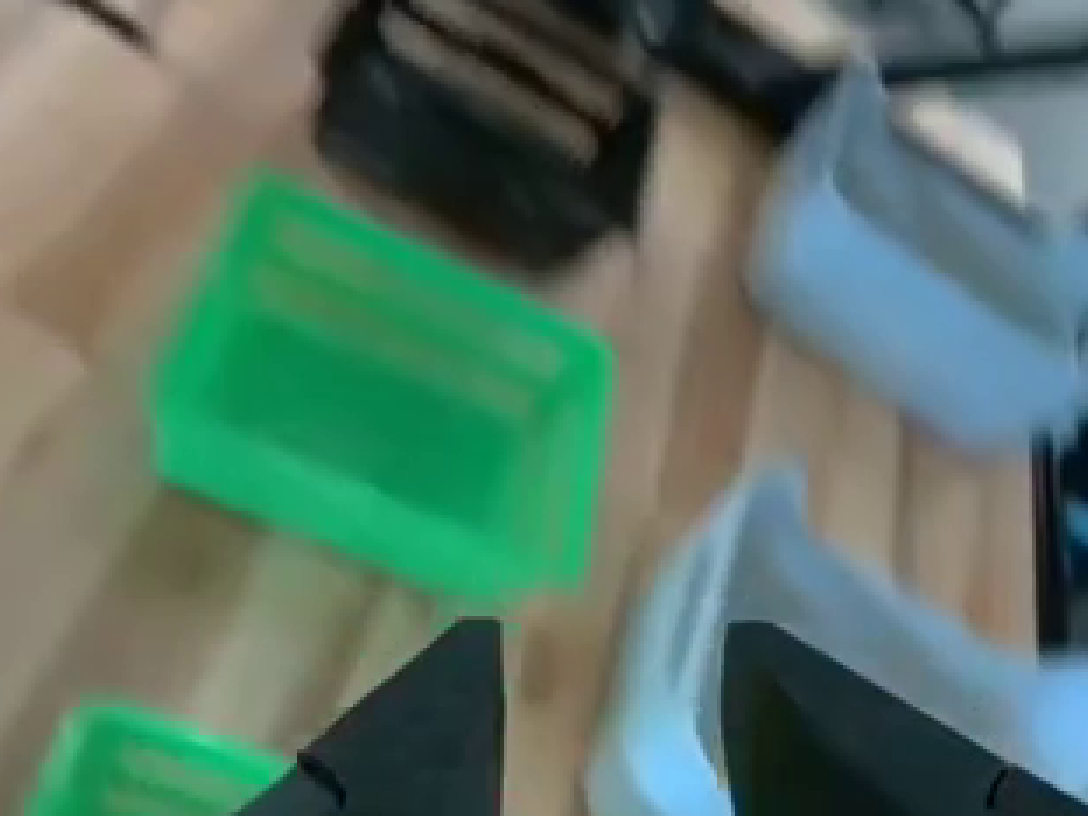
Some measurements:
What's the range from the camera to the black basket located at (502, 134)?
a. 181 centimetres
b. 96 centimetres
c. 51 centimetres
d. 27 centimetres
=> c.
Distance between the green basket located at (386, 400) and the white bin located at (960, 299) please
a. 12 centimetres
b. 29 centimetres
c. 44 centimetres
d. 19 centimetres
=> b.
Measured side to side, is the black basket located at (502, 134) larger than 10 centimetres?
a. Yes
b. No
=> a.
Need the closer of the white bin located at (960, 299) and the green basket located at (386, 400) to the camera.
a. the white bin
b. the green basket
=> b.
